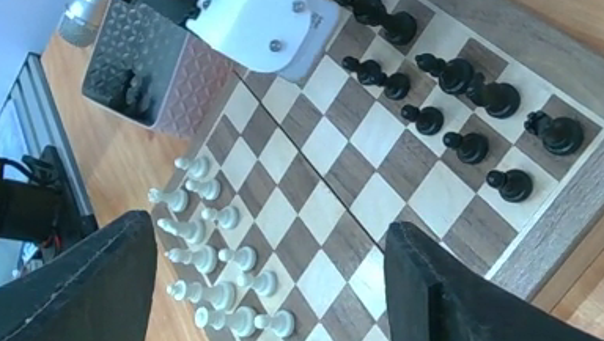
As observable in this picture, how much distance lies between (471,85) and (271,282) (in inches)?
7.27

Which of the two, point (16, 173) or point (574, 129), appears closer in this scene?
point (574, 129)

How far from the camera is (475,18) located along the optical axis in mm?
355

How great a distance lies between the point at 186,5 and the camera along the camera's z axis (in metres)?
0.341

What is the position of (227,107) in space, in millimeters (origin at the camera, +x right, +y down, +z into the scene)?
(-56, -47, 505)

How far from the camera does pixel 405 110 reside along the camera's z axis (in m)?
0.354

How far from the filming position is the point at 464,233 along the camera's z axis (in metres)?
0.333

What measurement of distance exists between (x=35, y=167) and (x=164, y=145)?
235 mm

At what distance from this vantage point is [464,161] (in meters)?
0.337

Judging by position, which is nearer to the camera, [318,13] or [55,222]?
[318,13]

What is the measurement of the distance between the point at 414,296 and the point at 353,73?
0.295m

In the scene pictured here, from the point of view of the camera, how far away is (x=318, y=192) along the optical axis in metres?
0.413

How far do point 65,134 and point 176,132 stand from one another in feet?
0.987

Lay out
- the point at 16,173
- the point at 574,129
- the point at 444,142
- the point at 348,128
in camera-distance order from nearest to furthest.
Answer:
1. the point at 574,129
2. the point at 444,142
3. the point at 348,128
4. the point at 16,173

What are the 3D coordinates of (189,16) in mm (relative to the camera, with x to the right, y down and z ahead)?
(-57, -78, 338)

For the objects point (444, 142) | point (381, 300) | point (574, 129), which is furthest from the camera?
point (381, 300)

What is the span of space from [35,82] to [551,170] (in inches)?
29.90

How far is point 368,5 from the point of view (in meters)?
0.404

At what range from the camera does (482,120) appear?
0.340m

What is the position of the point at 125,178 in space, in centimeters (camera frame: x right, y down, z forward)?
(-17.2, 0.7, 65.4)

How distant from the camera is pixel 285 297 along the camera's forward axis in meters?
0.416

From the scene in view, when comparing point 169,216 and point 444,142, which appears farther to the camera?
point 169,216

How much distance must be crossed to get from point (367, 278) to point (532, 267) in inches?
3.81
